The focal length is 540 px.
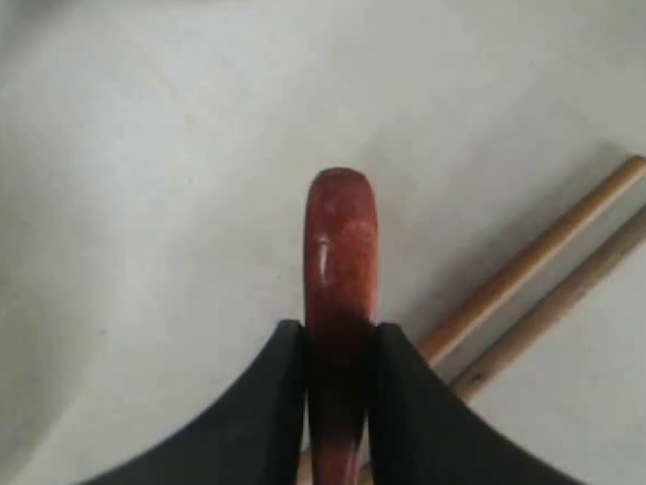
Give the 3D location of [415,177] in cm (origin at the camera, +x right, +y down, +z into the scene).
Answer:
(2.4, -1.7, 13.9)

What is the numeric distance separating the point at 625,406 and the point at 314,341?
10.6 centimetres

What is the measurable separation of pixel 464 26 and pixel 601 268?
73mm

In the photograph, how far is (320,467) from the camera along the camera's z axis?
12.2cm

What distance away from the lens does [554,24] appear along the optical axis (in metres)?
0.129

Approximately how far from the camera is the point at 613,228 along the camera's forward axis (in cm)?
14.3

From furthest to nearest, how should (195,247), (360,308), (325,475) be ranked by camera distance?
(195,247), (325,475), (360,308)

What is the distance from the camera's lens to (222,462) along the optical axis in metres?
0.065

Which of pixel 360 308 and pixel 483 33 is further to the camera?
pixel 483 33

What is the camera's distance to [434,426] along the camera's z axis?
77 mm

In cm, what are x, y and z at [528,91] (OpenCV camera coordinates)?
(5.0, -3.7, 13.3)

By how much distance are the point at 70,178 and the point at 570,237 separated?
0.129m

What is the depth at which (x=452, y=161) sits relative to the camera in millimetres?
138

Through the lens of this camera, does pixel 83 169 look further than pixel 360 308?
Yes

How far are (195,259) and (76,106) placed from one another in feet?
0.154

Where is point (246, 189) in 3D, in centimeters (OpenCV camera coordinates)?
(-2.0, -1.3, 13.9)

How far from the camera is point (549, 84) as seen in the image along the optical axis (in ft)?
0.435

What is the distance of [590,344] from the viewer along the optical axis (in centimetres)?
15.3

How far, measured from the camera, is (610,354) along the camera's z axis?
154mm

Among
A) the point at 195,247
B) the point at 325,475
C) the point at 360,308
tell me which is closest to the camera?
the point at 360,308

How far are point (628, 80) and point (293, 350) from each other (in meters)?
0.104

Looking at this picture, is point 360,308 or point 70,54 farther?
point 70,54

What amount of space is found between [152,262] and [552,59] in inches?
4.43
